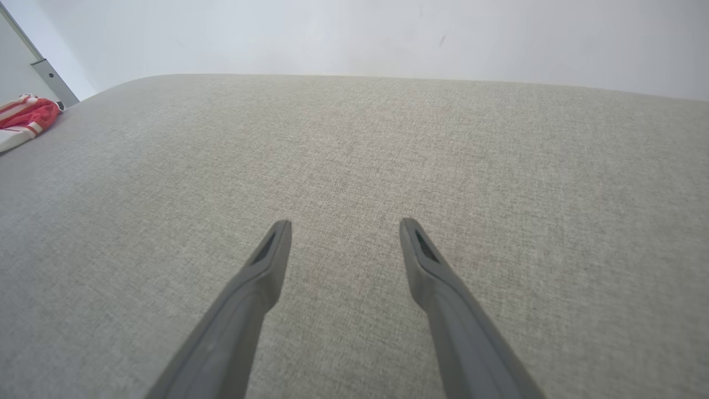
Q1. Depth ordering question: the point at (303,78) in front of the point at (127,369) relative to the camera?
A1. no

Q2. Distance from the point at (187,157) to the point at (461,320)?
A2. 20.4 cm

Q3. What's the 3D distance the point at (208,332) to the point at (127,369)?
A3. 7.1 cm

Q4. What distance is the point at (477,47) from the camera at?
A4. 37.0 cm

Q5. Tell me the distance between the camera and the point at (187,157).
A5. 19.0 cm

